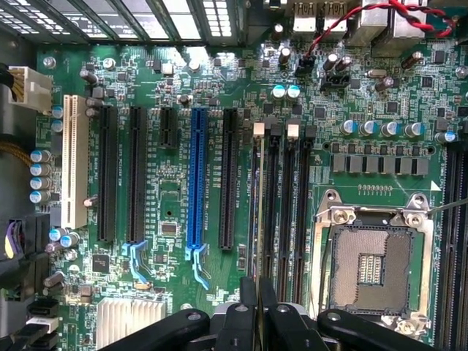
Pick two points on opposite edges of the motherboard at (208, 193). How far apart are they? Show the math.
True span: about 27.2 cm
Endpoints: (31, 197), (444, 190)
Apparent span = sqrt((444 - 31)^2 + (197 - 190)^2) = 413 px
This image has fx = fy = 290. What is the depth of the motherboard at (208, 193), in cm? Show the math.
Distance = focal length * true span / apparent span = 290 * 27.2 / 413 = 19.1 cm
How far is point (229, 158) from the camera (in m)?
0.19
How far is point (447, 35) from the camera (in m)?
0.18
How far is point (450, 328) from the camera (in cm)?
18.6
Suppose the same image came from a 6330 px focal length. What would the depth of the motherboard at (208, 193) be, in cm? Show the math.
Distance = focal length * true span / apparent span = 6330 * 27.2 / 413 = 416.9 cm
